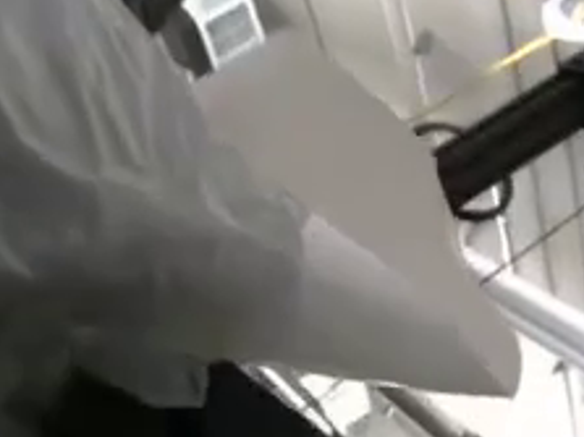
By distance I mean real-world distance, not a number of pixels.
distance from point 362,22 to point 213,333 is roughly 3.72m
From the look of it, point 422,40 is 3.45m from the camera.
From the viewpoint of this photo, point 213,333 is 0.10m away.
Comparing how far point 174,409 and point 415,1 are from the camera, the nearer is point 174,409.
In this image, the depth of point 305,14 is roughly 4.06m.
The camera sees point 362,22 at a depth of 3.72m.
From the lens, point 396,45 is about 3.54m away.
